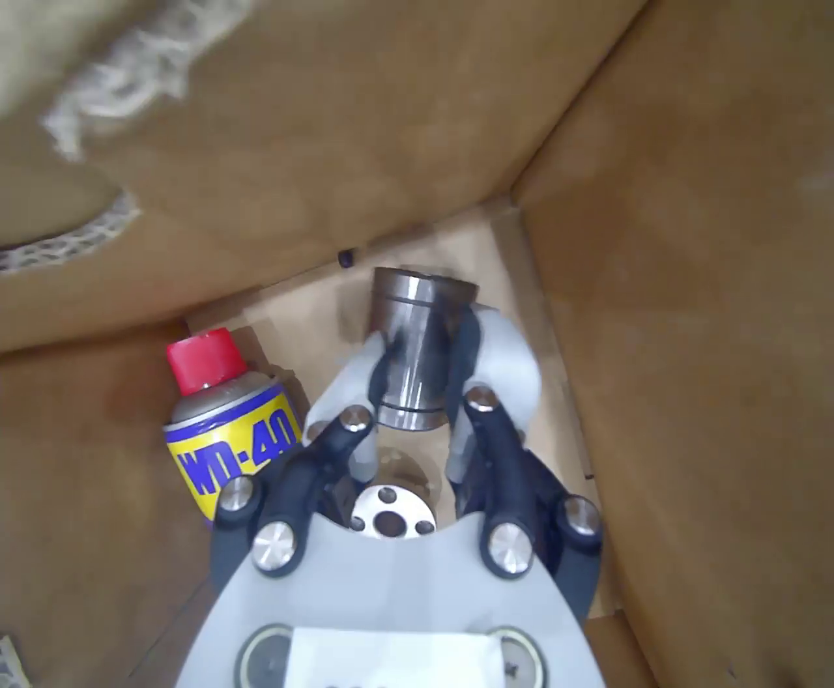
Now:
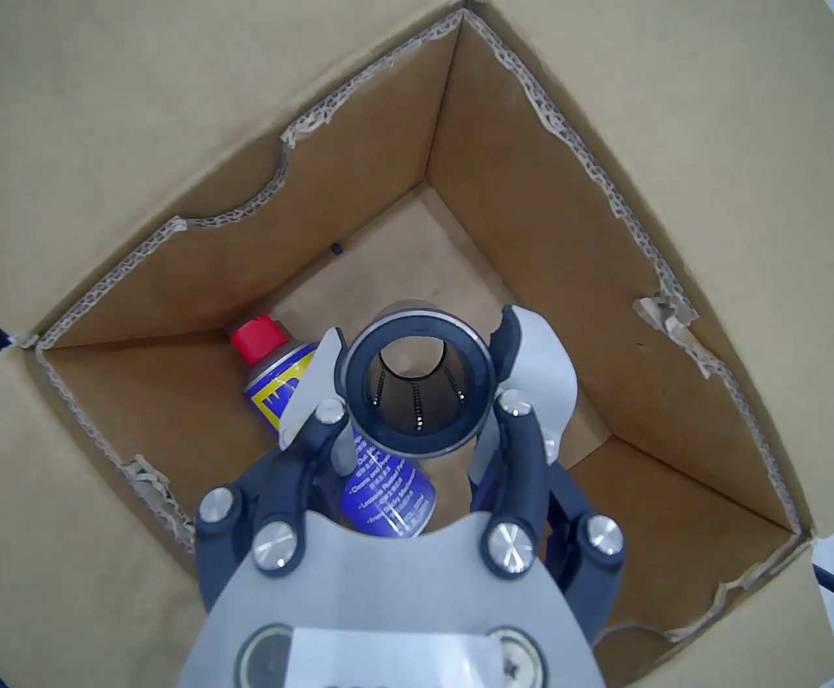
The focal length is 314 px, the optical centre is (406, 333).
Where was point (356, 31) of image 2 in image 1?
out of view
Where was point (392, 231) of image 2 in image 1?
[428, 253]
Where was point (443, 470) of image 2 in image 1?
hidden
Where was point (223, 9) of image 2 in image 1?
out of view
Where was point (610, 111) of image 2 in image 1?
out of view
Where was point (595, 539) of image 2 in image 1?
on the gripper
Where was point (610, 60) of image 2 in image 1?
out of view
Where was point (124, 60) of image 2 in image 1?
out of view
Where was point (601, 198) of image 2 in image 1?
out of view
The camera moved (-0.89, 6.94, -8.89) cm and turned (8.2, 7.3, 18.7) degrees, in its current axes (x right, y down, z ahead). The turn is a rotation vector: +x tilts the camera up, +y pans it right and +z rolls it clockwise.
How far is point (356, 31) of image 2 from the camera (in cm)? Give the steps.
In image 1: out of view, so can't triangulate
Depth by eye: about 10.5 cm
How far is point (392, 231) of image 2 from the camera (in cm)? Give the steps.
In image 1: (428, 253)
Lens distortion: small
Corrected for the turn = (428, 253) rotated by (-8.2, -7.3, -18.7) degrees = (369, 302)
Disparity in y = 302 - 231 = 71 px
Pixels from centre = 302 - 333 = -31 px
Depth = (focal length * move down - pixels from centre * move ahead) / disparity = (314 * 6.94 - (-31) * (-8.89)) / 71 = (2179.16 - 275.59) / 71 = 1903.57 / 71 = 26.8 cm
